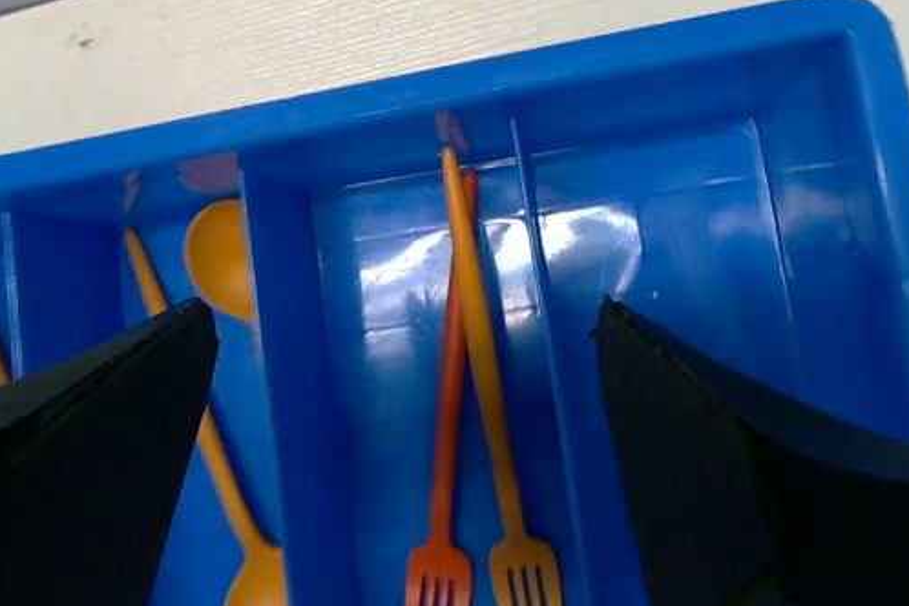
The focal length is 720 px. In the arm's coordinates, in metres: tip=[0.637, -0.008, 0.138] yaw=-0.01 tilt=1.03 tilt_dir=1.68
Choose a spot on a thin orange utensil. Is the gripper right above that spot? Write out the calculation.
Thin orange utensil: at (437, 568)
Where the gripper would land: (465, 322)
Offset right in the picture ≈ -0.013 m
Offset up in the picture ≈ -0.085 m
Picture right, in the arm's axes = (cos(yaw), sin(yaw)) = (cos(-0.01), sin(-0.01)) = (1.000, -0.010)
Picture up, in the arm's axes = (-sin(yaw), cos(yaw)) = (0.010, 1.000)
Move = offset right × picture right + offset up × picture up = -0.013 × (1.000, -0.010) + (-0.085) × (0.010, 1.000) = (-0.014, -0.085) m
Target = tip + move = (0.637, -0.008) + (-0.014, -0.085) = (0.623, -0.093) m
Distance to move = √((-0.014)² + (-0.085)²) = 0.086 m
Lined up (within 0.02 m)? 0.086 ≥ 0.02, so no
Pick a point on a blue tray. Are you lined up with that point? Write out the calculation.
Blue tray: at (716, 172)
Where the gripper would land: (465, 322)
Offset right in the picture ≈ 0.084 m
Offset up in the picture ≈ 0.052 m
Picture right, in the arm's axes = (cos(yaw), sin(yaw)) = (cos(-0.01), sin(-0.01)) = (1.000, -0.010)
Picture up, in the arm's axes = (-sin(yaw), cos(yaw)) = (0.010, 1.000)
Move = offset right × picture right + offset up × picture up = 0.084 × (1.000, -0.010) + 0.052 × (0.010, 1.000) = (0.085, 0.051) m
Target = tip + move = (0.637, -0.008) + (0.085, 0.051) = (0.722, 0.043) m
Distance to move = √(0.085² + 0.051²) = 0.099 m
Lined up (within 0.02 m)? 0.099 ≥ 0.02, so no
